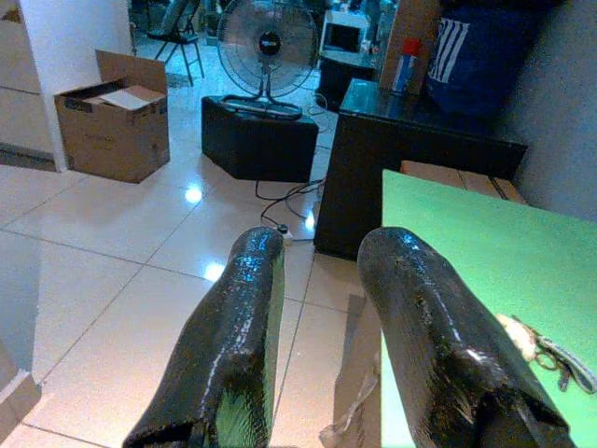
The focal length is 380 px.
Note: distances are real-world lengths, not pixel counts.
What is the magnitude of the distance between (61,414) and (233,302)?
37.41 inches

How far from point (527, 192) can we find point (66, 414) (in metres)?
1.178

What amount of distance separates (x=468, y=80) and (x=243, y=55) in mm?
869

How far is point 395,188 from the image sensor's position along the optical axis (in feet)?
2.146

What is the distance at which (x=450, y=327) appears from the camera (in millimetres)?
62

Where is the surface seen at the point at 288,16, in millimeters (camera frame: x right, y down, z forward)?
(-41, -794, 1442)

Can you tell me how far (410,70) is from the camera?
4.083ft

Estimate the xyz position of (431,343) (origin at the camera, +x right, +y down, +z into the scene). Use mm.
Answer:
(22, 20, 62)

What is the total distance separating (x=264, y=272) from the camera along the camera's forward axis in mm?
77

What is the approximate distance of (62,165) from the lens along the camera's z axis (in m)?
1.474

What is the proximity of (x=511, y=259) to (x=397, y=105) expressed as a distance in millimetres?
729

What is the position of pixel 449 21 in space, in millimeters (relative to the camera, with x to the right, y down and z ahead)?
(443, -595, 1110)

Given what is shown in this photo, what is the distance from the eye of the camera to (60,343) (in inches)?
35.52

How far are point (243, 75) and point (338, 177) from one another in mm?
736

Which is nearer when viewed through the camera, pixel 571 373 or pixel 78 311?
pixel 571 373

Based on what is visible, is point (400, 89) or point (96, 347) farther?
point (400, 89)

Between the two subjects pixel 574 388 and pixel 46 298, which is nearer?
pixel 574 388

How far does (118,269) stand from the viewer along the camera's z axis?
3.631 ft

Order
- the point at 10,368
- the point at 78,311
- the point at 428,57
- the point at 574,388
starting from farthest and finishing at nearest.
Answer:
1. the point at 428,57
2. the point at 78,311
3. the point at 10,368
4. the point at 574,388

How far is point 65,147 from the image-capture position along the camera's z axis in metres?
1.448

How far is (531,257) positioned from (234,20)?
135.4 cm

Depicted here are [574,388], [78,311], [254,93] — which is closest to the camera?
[574,388]

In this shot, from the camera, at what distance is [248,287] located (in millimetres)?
70
